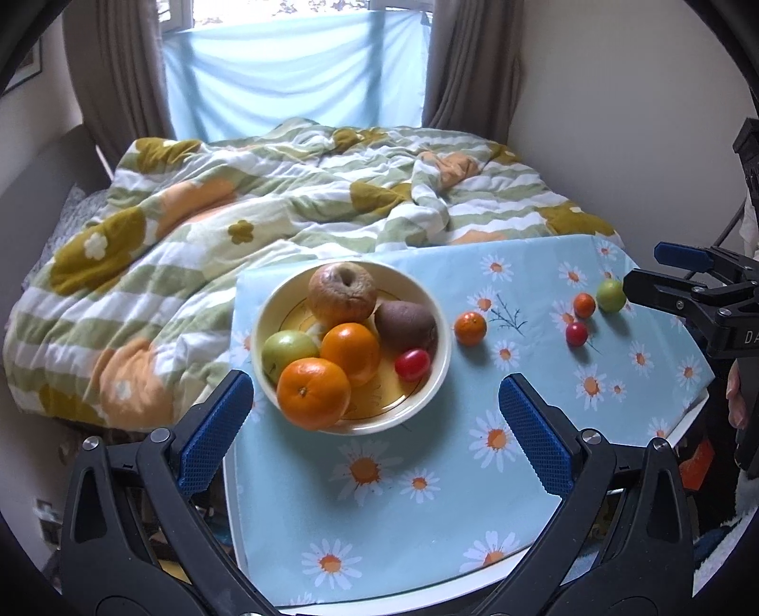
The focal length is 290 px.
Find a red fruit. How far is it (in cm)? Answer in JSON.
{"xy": [412, 364], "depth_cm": 26.8}
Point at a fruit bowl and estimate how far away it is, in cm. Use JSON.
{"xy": [383, 403], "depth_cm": 26.7}
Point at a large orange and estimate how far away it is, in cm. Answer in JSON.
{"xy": [312, 388], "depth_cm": 20.0}
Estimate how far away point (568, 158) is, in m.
0.94
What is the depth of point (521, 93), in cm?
106.4
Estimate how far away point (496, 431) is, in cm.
25.5
